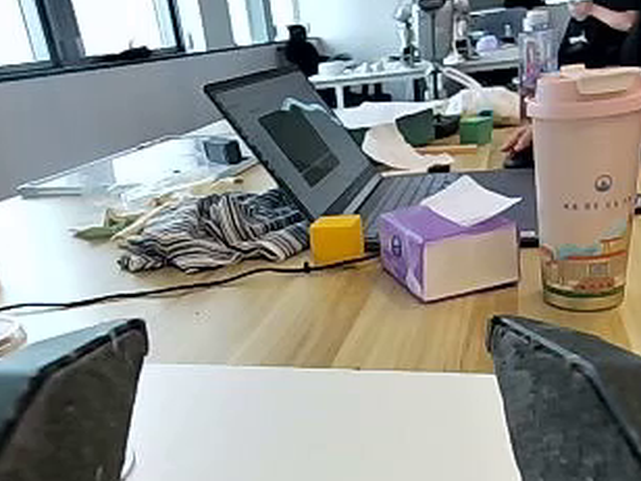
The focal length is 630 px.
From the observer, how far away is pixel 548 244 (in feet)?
1.752

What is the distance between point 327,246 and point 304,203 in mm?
124

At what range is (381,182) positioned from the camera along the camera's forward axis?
3.602ft

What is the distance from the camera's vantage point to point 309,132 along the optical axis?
99.9 cm

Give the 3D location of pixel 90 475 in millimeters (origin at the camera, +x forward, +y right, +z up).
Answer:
(76, -29, -29)

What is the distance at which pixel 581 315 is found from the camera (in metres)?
0.525

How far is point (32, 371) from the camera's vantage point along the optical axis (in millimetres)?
69

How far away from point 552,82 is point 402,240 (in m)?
0.185

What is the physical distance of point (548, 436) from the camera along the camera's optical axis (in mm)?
78

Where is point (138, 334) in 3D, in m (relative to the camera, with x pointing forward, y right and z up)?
(0.097, -0.029, -0.015)

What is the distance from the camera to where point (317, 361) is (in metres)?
0.512

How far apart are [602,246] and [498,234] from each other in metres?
0.096

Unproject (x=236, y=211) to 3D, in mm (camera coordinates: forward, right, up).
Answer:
(831, -110, 37)

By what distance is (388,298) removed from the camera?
0.617 m

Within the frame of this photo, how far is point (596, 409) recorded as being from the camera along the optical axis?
0.066 m
